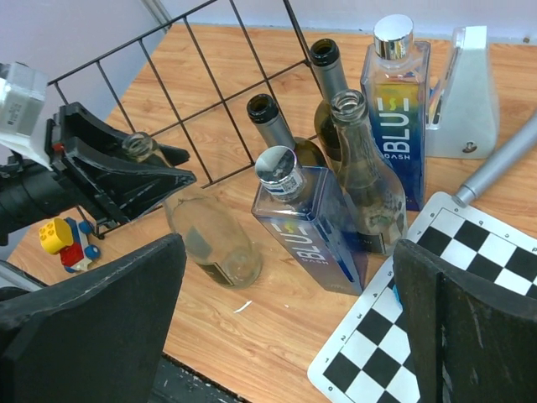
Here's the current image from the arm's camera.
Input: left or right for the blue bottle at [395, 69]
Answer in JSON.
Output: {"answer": "right"}
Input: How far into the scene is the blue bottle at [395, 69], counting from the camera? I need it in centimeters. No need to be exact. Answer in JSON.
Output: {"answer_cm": 32}
